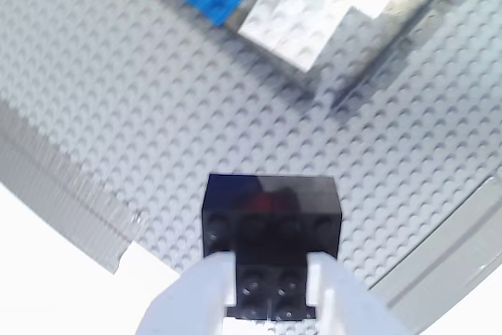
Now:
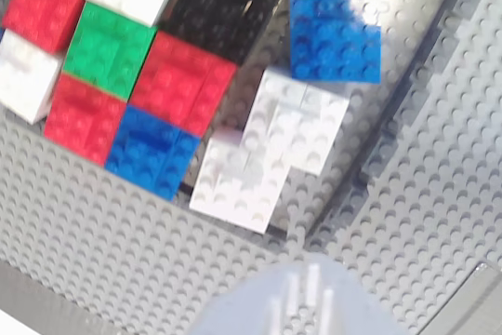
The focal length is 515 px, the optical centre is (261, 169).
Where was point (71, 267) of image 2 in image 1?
[75, 111]
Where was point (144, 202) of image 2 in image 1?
[178, 44]
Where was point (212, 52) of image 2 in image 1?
out of view
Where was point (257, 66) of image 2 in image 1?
out of view
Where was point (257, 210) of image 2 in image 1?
[308, 44]
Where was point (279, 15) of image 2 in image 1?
out of view
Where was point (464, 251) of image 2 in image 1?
[478, 157]
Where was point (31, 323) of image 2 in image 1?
[10, 180]
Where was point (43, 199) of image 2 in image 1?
[69, 33]
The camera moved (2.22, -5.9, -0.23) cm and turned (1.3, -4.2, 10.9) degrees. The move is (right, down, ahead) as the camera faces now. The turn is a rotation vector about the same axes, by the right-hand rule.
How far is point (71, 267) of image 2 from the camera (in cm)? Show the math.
Match in image 1: (75, 111)
Lens distortion: too large to triangulate
Depth by eye ≈ 24.9 cm
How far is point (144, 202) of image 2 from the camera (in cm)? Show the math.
Match in image 1: (178, 44)
Lens distortion: too large to triangulate
Depth by eye ≈ 22.6 cm
